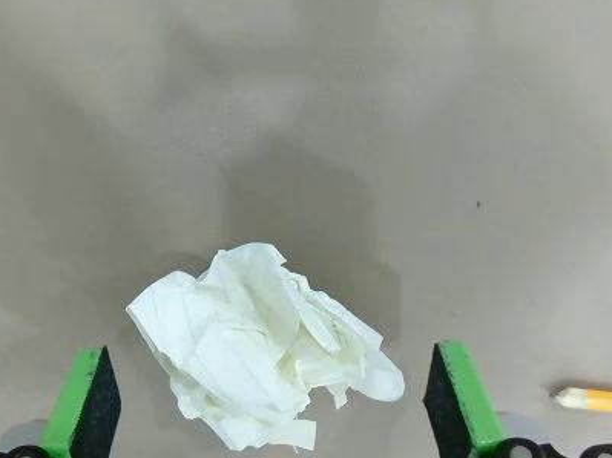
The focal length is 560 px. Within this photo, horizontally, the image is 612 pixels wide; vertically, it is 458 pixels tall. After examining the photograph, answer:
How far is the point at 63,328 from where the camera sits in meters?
0.154

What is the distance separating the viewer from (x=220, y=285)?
0.438 feet

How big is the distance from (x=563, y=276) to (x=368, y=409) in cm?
7.3

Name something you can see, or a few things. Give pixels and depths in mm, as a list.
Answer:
- brown bench [98, 51]: 129 mm
- crumpled paper [258, 350]: 129 mm

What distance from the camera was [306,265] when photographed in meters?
0.152

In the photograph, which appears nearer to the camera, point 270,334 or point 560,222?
point 270,334

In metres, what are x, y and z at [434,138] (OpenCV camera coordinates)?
(0.034, -0.023, 0.142)

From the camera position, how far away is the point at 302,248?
150mm

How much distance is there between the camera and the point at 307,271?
15.2 centimetres

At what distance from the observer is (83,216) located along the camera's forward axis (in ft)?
0.468

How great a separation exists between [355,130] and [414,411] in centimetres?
9.2

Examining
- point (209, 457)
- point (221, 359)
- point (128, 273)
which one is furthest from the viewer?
point (209, 457)

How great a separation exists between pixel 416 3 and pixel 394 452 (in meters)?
0.139

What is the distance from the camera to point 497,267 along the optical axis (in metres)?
0.156

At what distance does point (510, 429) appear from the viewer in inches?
4.03

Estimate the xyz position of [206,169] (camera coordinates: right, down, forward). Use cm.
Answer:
(-2.6, -1.5, 14.1)

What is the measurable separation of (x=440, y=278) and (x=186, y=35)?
95mm

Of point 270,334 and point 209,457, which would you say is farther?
point 209,457
